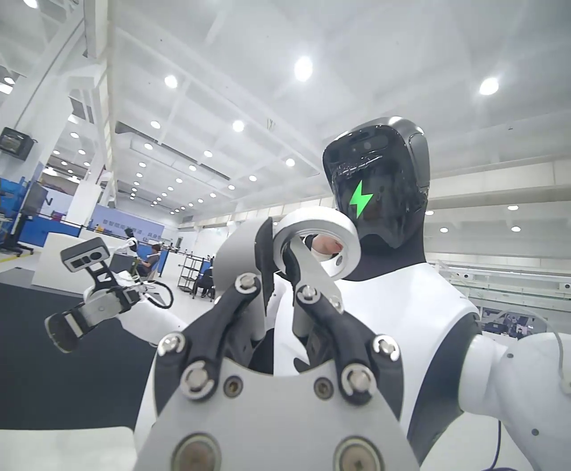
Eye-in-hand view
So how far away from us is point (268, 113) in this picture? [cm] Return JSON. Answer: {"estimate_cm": 471.4}
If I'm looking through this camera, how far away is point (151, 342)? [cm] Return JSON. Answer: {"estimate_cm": 53.8}
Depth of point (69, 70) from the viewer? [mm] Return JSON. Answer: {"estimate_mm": 3561}
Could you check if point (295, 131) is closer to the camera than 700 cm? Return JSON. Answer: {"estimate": true}
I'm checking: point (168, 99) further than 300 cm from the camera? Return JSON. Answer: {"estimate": true}
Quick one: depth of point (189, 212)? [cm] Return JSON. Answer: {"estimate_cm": 786.3}
